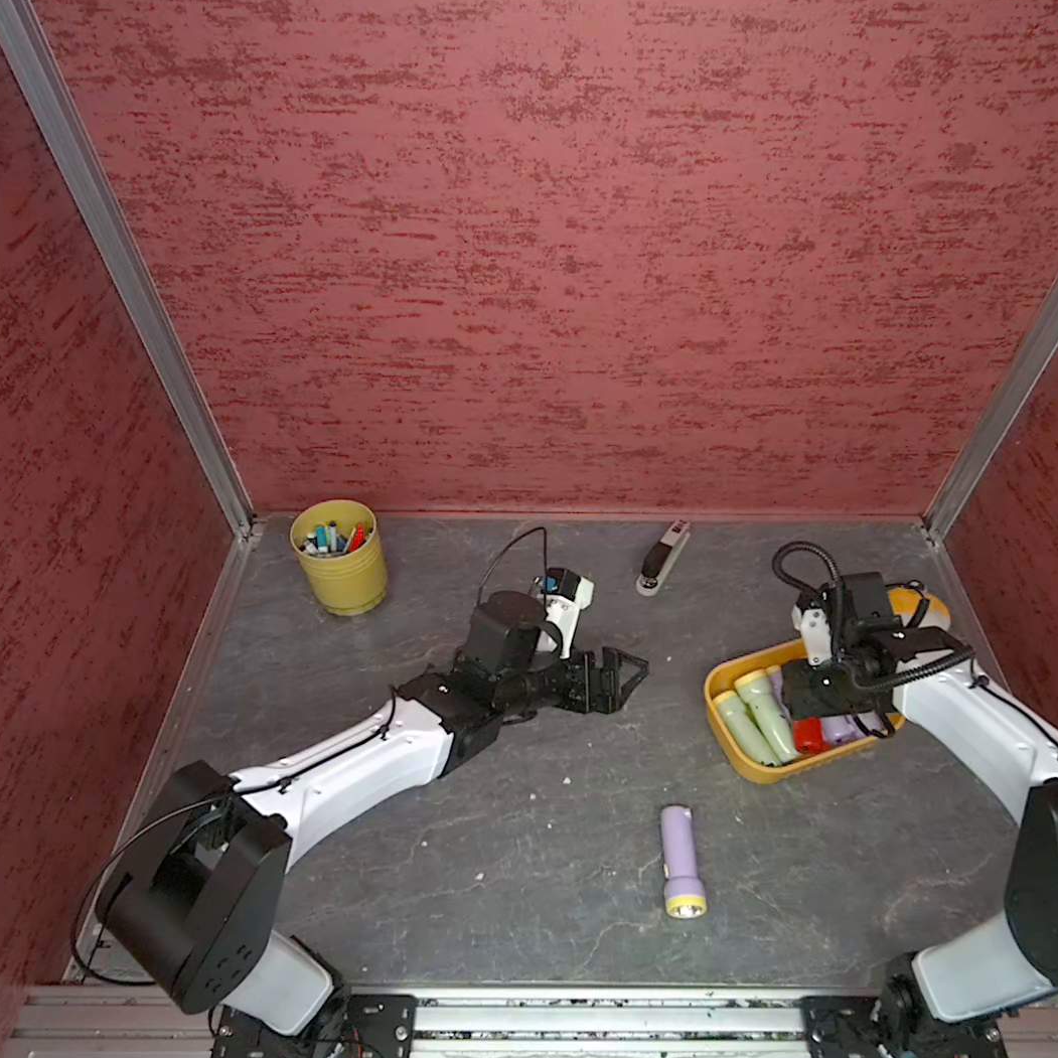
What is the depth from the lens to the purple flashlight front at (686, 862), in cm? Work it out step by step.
Opposite edges: (686, 806), (686, 918)
Physical size ≈ 12.4 cm
Apparent size = 918 - 806 = 112 px
Focal length ≈ 730 px
Distance = focal length * physical size / apparent size = 730 * 12.4 / 112 = 80.8 cm
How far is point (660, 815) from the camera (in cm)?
89.1
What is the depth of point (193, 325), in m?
0.995
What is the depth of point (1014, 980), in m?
0.539
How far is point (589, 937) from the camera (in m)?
0.821
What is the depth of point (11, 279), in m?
0.743
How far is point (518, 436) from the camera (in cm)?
113.2
